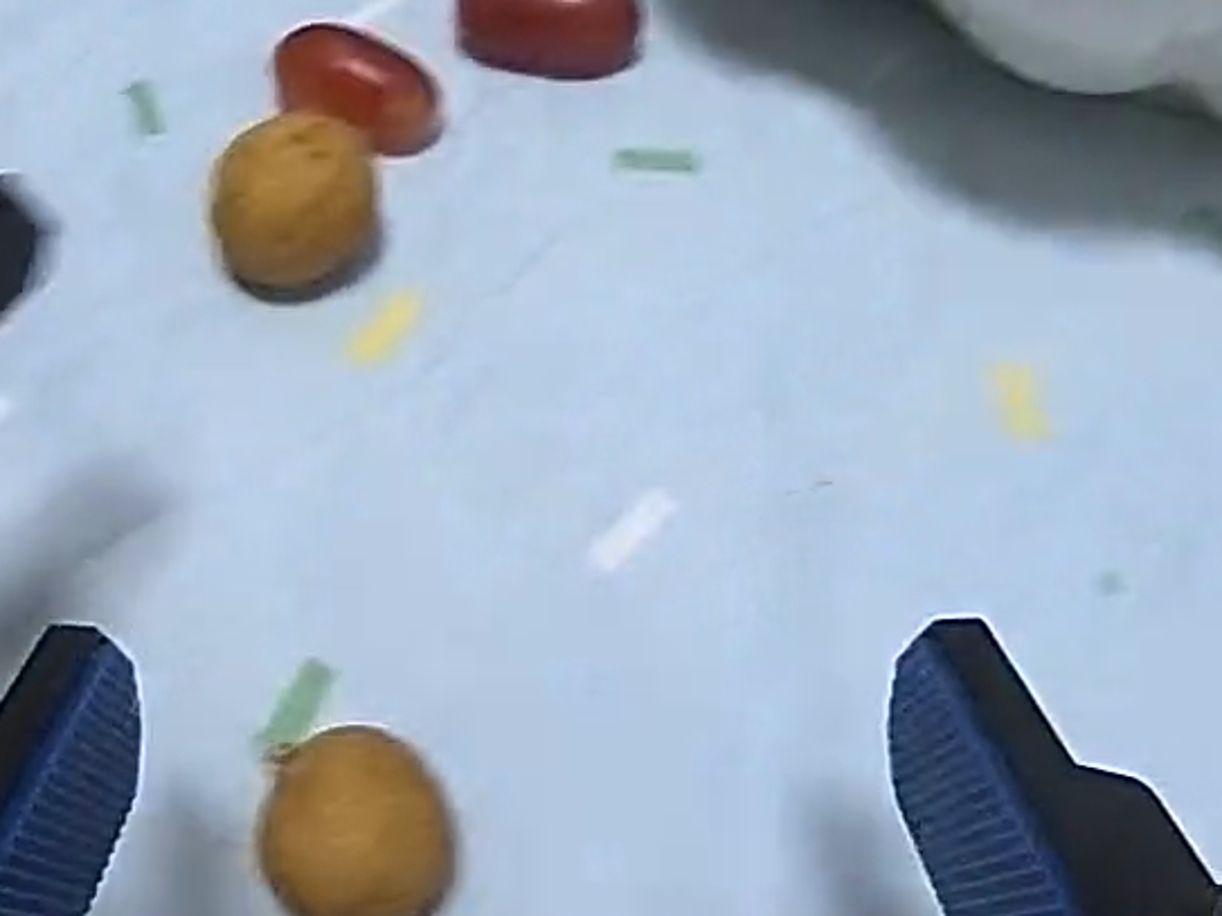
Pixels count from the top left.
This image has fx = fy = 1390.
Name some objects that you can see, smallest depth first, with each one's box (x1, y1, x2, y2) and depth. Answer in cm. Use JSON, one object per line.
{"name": "brown longan fruit", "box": [209, 113, 380, 297], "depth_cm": 19.8}
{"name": "red grape tomato", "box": [275, 23, 441, 155], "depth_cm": 22.7}

